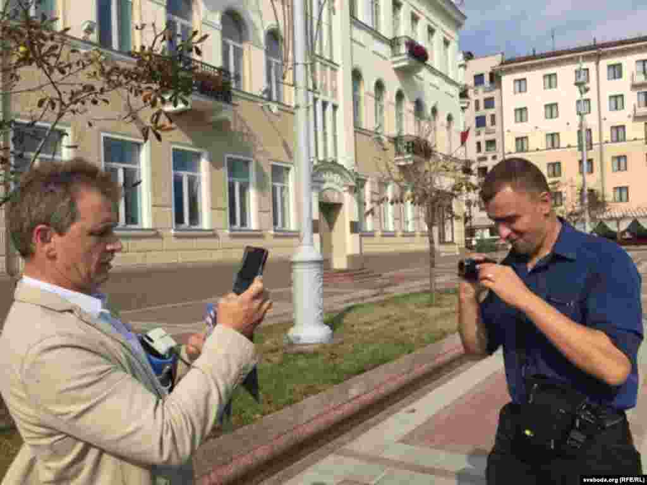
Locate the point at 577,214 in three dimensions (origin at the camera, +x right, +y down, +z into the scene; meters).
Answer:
(14.17, -1.57, 31.81)

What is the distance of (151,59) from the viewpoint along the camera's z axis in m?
4.46

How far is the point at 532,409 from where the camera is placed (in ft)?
6.41

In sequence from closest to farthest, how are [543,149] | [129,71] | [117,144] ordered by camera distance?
1. [129,71]
2. [117,144]
3. [543,149]

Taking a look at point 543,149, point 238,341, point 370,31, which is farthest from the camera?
point 543,149

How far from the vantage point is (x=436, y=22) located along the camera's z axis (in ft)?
96.4

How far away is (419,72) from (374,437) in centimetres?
2489

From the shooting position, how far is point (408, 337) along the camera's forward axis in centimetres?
880

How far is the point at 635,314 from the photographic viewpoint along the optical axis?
196 centimetres

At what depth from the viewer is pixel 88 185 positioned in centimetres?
159

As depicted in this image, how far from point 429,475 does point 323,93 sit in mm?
17582

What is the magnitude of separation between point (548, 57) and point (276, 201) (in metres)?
48.8

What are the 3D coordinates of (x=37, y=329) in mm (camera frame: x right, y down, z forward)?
(-711, 216, 1419)

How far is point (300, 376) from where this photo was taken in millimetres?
6312

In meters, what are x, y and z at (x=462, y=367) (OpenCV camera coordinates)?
(1.81, 1.62, 7.41)

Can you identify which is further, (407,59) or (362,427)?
(407,59)

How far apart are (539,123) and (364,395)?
5913cm

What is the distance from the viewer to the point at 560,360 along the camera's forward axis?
6.76ft

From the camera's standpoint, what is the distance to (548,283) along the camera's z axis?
6.95ft

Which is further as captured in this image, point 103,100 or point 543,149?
point 543,149

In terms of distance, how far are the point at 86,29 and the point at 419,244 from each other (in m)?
18.4

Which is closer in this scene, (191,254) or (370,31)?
(191,254)

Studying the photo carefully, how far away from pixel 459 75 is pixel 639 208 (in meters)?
30.6
